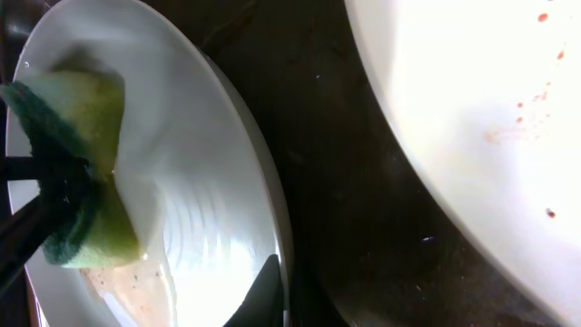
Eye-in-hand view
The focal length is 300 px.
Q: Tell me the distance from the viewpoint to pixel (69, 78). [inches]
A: Somewhere near 5.2 inches.
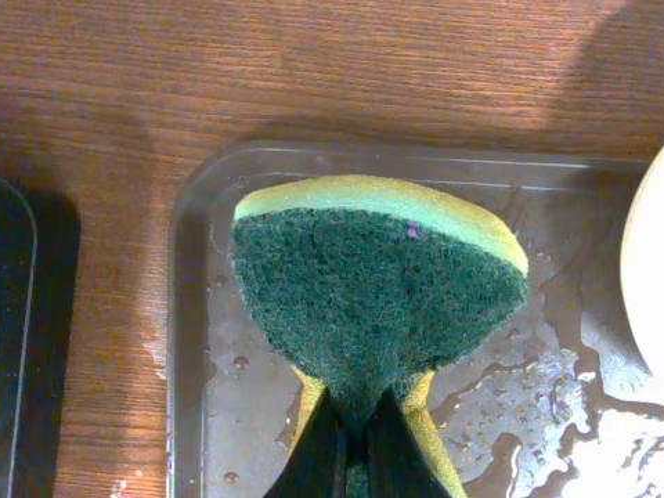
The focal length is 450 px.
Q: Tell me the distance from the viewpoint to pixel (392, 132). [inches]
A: Somewhere near 9.1 inches.
